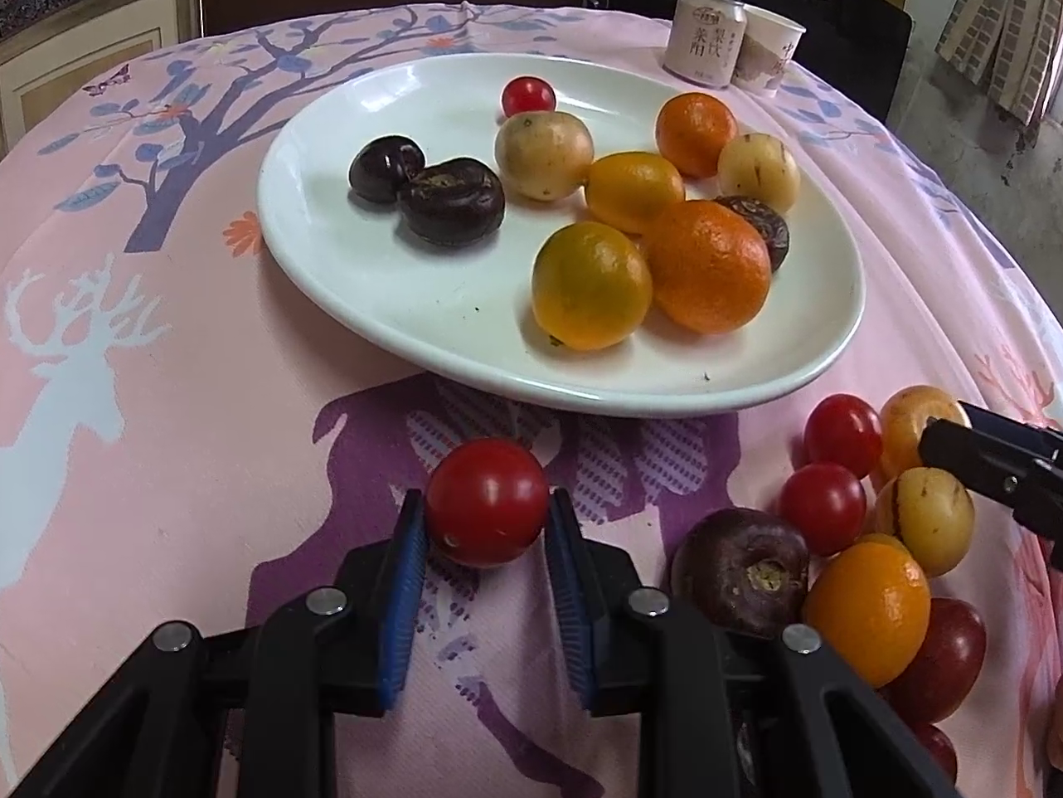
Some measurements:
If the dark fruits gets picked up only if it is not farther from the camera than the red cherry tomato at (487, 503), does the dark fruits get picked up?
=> no
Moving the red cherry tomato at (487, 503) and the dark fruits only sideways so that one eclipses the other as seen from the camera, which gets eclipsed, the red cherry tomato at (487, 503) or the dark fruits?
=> the dark fruits
